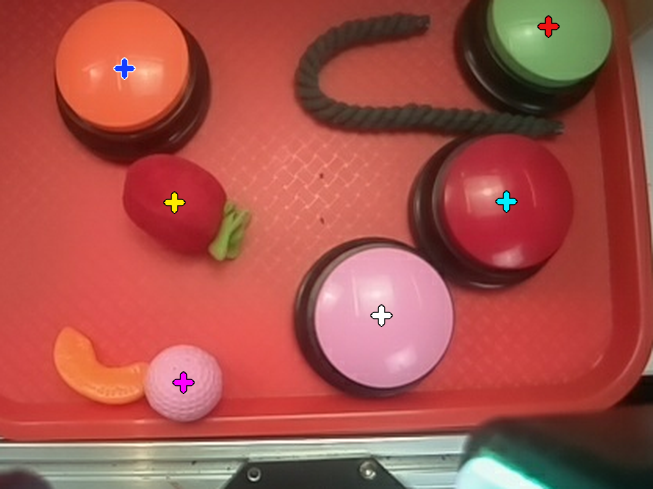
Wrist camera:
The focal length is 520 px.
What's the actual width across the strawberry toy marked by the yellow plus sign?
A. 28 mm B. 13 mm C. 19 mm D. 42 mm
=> D. 42 mm
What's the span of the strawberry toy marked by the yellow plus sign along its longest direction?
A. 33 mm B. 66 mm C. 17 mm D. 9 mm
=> B. 66 mm
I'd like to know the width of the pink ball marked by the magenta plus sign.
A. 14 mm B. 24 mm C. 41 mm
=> C. 41 mm
